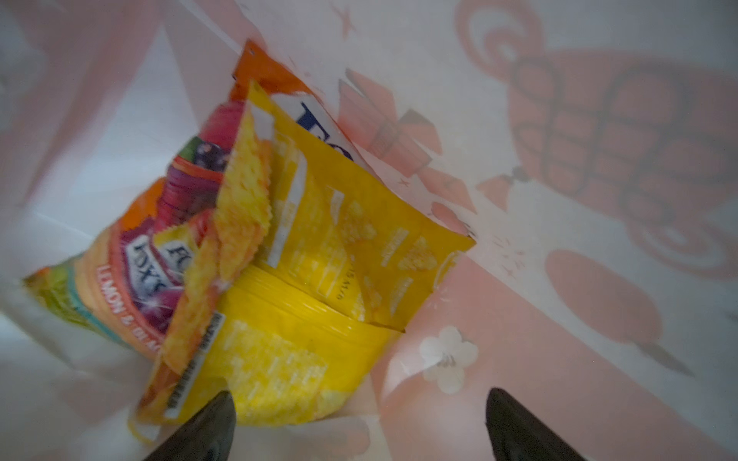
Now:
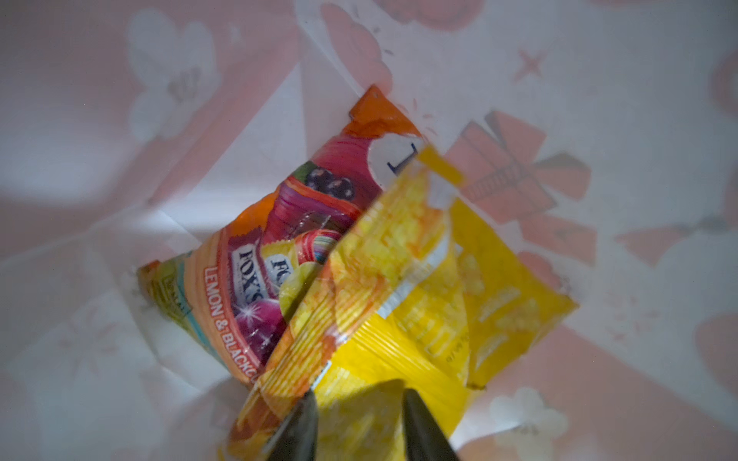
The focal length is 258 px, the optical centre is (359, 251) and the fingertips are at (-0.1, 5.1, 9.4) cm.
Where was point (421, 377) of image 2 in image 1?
[319, 319]
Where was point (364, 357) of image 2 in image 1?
[259, 307]
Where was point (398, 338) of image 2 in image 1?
[290, 284]
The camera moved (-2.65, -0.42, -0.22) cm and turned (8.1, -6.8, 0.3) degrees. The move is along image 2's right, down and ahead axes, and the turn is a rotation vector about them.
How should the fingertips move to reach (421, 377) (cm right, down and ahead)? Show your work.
Match in image 1: (319, 319)
Lens distortion: small
Corrected for the turn = (319, 319) rotated by (-8.1, 6.8, -0.3) degrees = (349, 359)
Disparity in x = 349 − 421 = -72 px
Pixels from centre = 349 − 359 = -10 px
Depth = (focal length × move right − pixels from centre × move ahead) / disparity = (258 × (-2.65) − (-10) × (-0.22)) / (-72) = (-683.7 − 2.2) / (-72) = -685.9 / (-72) = 9.5 cm
Right of the camera ≈ 2.3 cm
Down from the camera ≈ 4.3 cm
Offset = (right, down, depth) − fingertips = (2.3, 4.3, 9.5) − (-0.1, 5.1, 9.4) = (2.4, -0.8, 0.1) cm
Between the fingers? maybe
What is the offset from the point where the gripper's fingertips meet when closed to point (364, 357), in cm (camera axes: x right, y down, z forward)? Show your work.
Match in image 1: (259, 307)
Lens distortion: small
Corrected for the turn = (259, 307) rotated by (-8.1, 6.8, -0.3) degrees = (290, 344)
Disparity in x = 290 − 364 = -74 px
Pixels from centre = 290 − 359 = -69 px
Depth = (focal length × move right − pixels from centre × move ahead) / disparity = (258 × (-2.65) − (-69) × (-0.22)) / (-74) = (-683.7 − 15.18) / (-74) = -698.88 / (-74) = 9.4 cm
Right of the camera ≈ 0.2 cm
Down from the camera ≈ 3.6 cm
Offset = (right, down, depth) − fingertips = (0.2, 3.6, 9.4) − (-0.1, 5.1, 9.4) = (0.3, -1.5, 0.0) cm
Between the fingers? maybe
